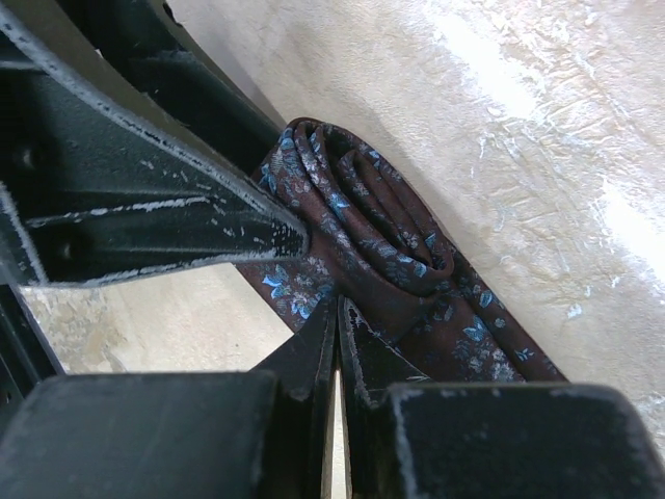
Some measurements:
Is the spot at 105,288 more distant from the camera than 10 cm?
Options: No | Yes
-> Yes
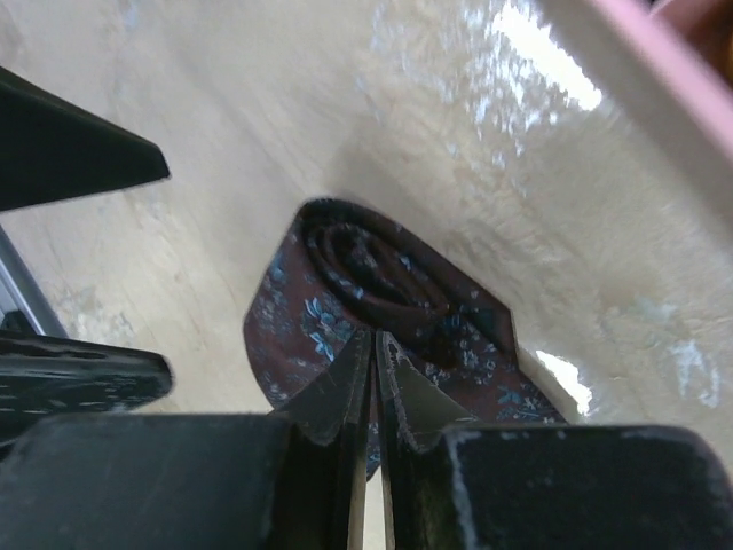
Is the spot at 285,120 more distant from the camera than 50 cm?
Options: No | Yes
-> No
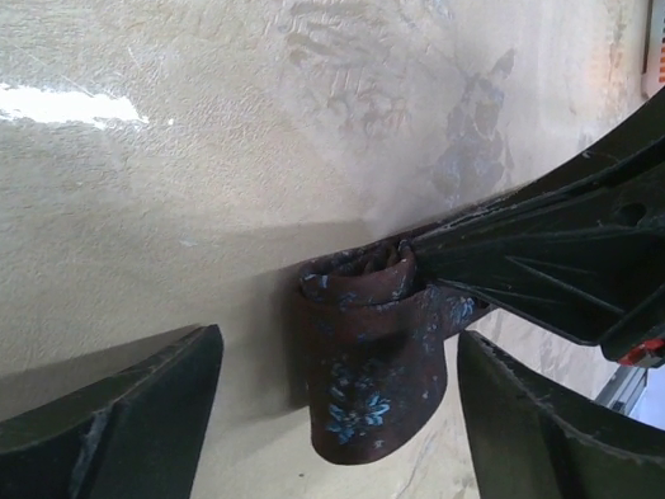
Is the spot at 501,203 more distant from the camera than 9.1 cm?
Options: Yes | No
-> Yes
